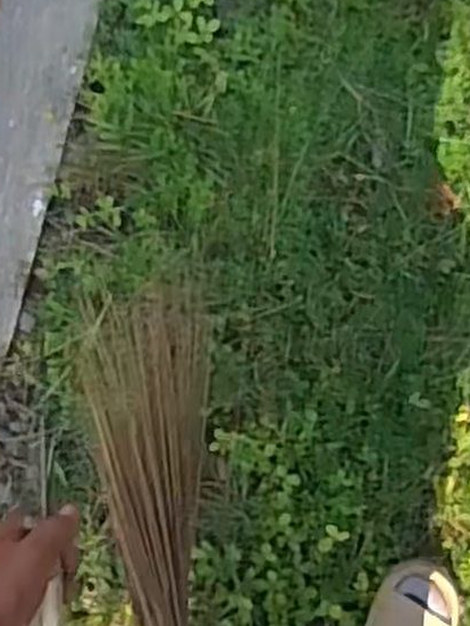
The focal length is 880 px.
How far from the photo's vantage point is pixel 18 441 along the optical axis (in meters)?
1.221

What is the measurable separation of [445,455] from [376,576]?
18.7cm

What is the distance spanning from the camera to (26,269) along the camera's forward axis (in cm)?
124.5

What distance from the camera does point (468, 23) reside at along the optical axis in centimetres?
122.0

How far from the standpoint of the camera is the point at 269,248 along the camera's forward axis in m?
1.222

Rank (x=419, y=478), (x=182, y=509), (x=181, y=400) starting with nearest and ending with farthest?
(x=182, y=509) < (x=181, y=400) < (x=419, y=478)

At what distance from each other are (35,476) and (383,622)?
1.668ft

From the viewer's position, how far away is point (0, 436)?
1.227 meters

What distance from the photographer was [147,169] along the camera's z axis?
1247 mm

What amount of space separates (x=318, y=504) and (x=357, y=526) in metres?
0.060

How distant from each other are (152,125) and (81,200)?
0.141m

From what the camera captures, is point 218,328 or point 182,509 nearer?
point 182,509

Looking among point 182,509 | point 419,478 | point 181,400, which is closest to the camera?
point 182,509

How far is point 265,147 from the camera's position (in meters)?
1.242

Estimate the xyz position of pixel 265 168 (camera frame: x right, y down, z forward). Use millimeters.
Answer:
(42, -194, 1239)

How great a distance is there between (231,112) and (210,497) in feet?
1.735

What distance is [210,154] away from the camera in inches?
49.06

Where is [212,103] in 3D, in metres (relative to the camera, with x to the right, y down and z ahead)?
(-0.030, -0.283, 1.258)

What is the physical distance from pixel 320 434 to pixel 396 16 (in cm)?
57.4

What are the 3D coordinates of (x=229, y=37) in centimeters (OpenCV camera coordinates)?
(-0.6, -37.6, 127.9)

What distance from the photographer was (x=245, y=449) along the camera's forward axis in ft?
3.897

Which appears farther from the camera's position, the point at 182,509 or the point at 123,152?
the point at 123,152
